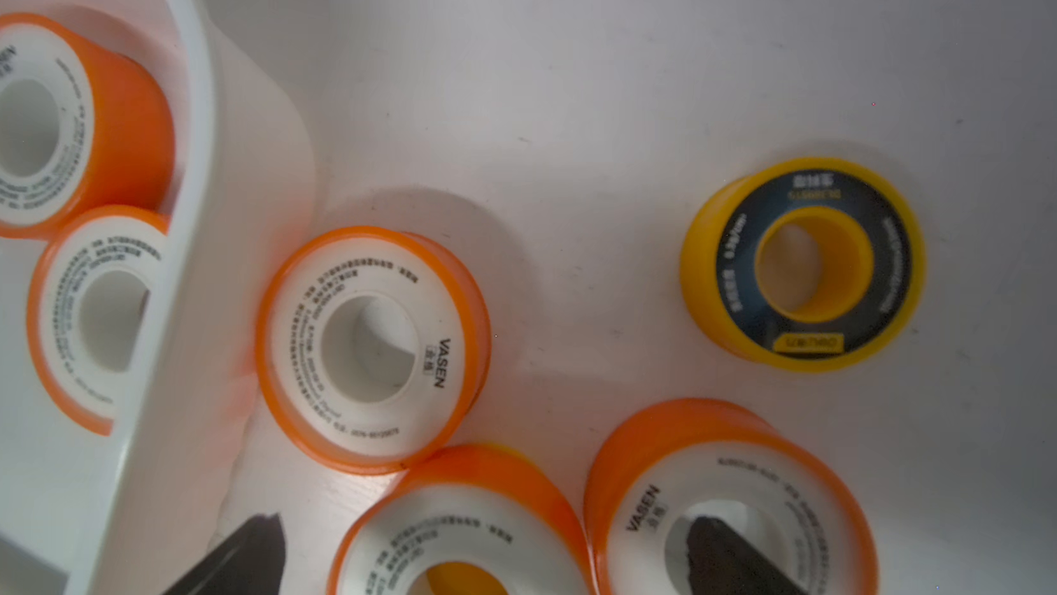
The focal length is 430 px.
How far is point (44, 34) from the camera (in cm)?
14.3
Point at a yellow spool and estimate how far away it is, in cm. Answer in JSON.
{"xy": [817, 329], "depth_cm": 11.8}
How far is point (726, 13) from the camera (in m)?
0.134
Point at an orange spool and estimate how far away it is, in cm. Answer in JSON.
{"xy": [53, 133], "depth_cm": 14.9}
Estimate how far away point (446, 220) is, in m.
0.149
